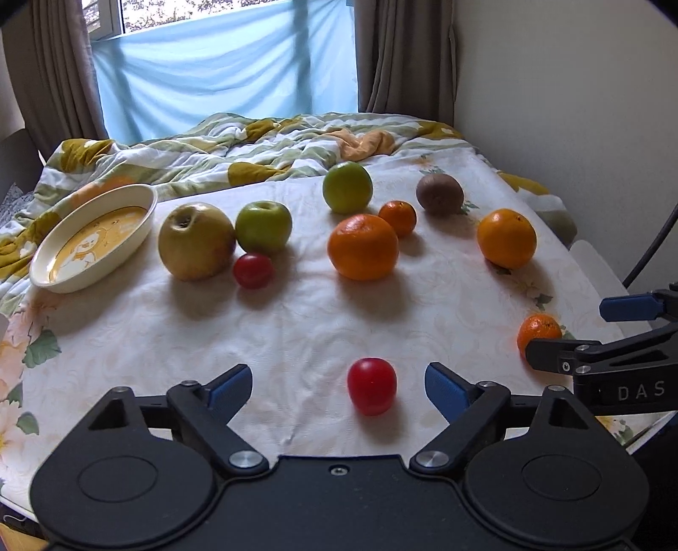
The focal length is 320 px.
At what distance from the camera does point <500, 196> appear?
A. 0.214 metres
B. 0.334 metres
B.
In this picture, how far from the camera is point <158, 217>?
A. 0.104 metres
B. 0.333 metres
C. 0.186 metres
B.
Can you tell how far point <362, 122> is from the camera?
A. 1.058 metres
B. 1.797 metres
A.
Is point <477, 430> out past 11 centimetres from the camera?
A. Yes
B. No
B.
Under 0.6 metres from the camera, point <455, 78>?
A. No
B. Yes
A.
